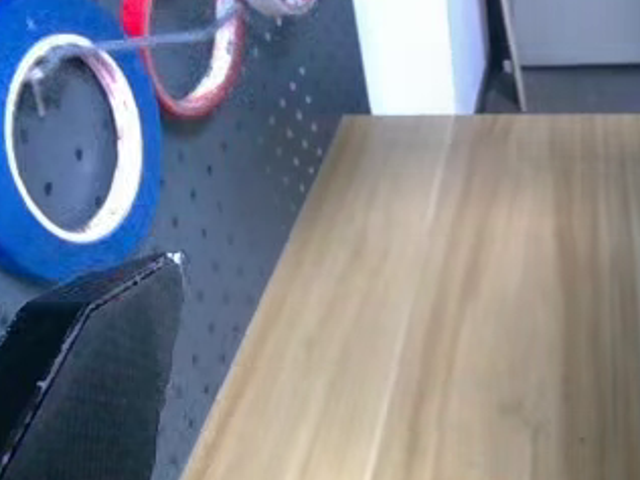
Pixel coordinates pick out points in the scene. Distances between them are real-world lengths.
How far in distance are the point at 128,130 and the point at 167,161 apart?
60 millimetres

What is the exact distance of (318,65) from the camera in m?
0.62

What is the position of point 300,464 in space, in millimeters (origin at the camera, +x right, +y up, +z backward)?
(-10, -114, -411)

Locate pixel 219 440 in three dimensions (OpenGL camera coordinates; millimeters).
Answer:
(-53, -106, -432)

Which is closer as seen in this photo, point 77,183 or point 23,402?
point 23,402

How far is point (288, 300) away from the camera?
50.7 cm

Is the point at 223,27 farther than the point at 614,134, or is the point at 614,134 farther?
the point at 614,134

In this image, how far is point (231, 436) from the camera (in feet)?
1.42

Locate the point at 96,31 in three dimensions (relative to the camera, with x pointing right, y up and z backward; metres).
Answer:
(-0.089, 0.083, -0.321)

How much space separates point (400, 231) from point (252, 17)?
0.17 m

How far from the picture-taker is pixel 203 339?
0.44m

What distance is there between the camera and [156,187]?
36.1cm

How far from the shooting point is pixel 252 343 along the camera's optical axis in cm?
48.4

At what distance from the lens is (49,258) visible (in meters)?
0.30

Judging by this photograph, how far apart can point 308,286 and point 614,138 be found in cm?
26.1

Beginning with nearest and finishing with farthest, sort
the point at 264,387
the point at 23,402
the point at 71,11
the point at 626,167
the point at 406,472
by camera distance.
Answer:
the point at 23,402
the point at 71,11
the point at 406,472
the point at 264,387
the point at 626,167

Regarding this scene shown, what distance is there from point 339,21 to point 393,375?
34.3 cm

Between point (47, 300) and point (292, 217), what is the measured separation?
19.15 inches

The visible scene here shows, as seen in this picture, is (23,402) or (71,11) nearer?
(23,402)

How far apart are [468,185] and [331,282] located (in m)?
0.13

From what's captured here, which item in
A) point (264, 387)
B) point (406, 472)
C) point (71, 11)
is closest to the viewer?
point (71, 11)

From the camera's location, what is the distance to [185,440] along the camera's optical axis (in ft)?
1.40

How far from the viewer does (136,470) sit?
0.09m
